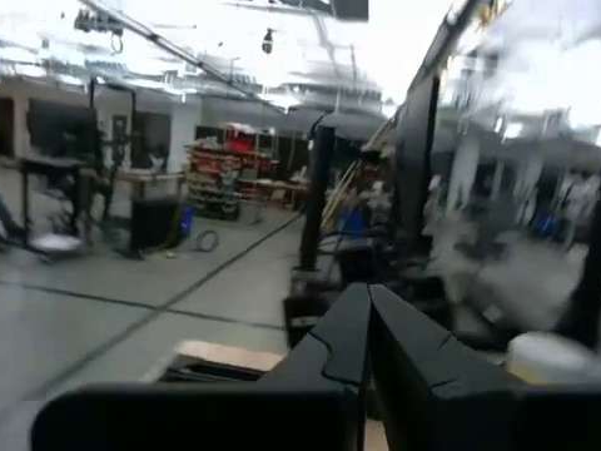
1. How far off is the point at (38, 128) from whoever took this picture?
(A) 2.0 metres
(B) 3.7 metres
B
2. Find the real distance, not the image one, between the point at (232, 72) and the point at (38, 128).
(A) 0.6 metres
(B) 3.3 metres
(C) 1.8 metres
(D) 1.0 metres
C
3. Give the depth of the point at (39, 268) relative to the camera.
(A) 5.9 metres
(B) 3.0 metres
B
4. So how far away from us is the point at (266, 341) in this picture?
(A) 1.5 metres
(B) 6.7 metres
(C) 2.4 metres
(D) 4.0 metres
C
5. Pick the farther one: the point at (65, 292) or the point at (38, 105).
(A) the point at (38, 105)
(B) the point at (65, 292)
A
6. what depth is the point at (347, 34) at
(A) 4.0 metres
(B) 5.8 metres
A
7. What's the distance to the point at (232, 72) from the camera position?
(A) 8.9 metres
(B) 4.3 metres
B
